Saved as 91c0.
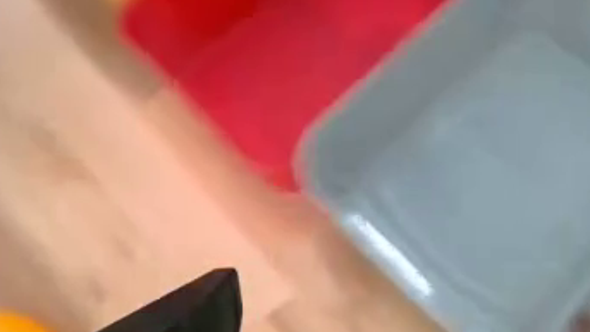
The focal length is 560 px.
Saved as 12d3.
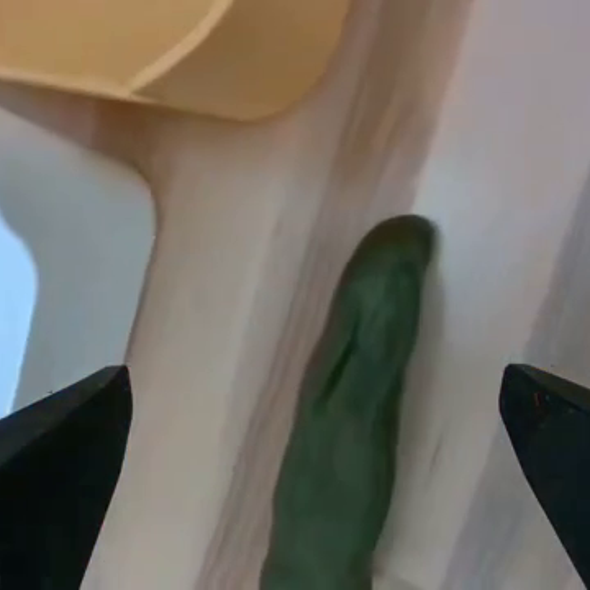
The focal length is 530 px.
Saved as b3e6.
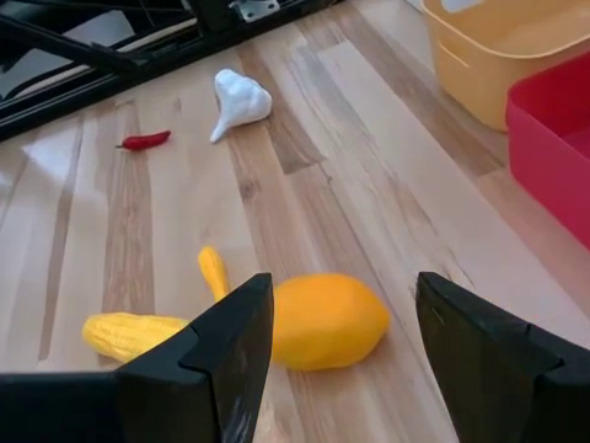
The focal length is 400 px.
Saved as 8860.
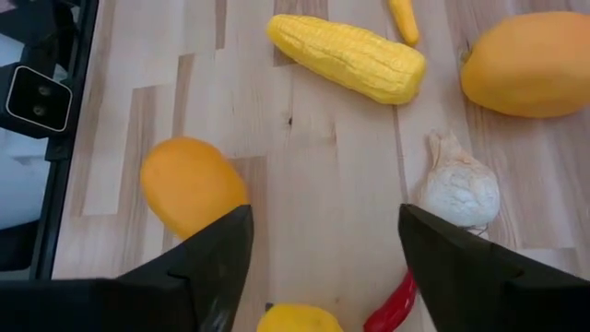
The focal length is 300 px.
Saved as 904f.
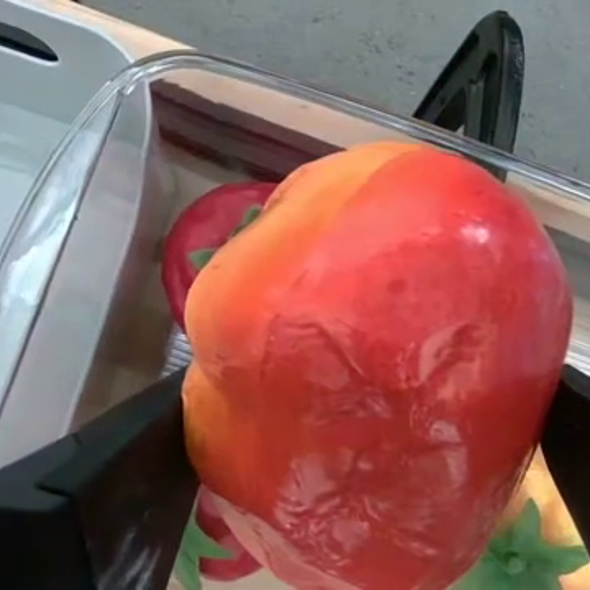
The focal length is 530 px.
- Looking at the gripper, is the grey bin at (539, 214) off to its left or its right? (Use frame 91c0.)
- Right.
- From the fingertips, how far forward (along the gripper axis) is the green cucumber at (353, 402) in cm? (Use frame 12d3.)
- 3.0cm.
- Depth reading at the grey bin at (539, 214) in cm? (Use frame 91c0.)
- 31.3cm.
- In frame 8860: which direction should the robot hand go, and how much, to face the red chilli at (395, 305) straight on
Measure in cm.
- 4.5cm right, 7.9cm down.
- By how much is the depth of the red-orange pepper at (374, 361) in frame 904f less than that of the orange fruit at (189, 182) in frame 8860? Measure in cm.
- 9.9cm.
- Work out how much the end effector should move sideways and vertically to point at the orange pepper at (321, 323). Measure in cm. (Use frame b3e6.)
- 0.3cm left, 6.8cm down.
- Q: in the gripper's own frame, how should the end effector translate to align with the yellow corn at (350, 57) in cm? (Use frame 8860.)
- 2.2cm right, 5.5cm up.
